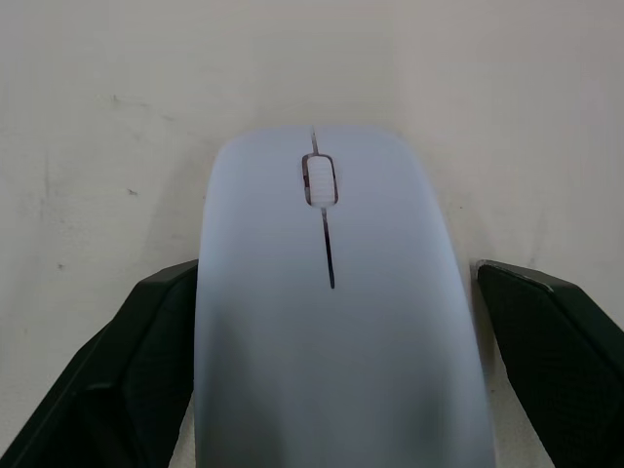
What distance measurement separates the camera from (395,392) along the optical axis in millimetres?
71

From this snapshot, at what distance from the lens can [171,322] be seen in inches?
2.88

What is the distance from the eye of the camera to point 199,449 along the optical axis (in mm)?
70

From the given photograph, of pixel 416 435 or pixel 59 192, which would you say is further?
pixel 59 192

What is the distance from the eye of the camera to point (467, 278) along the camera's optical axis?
104mm

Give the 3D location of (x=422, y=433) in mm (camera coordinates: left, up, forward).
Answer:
(-20, -37, 70)

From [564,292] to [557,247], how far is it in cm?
4.1

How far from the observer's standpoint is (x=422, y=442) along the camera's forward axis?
69mm

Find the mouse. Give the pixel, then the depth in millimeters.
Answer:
[327, 293], 77 millimeters

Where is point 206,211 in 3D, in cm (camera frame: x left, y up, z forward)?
(2.7, 0.5, 9.5)

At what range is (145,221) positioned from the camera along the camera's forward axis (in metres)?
0.11

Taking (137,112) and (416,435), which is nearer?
(416,435)

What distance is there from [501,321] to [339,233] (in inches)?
1.73

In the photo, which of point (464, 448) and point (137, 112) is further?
point (137, 112)

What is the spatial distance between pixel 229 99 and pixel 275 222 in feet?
0.19

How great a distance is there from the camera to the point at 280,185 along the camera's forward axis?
0.09m

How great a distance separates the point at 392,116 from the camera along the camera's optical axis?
4.89 inches
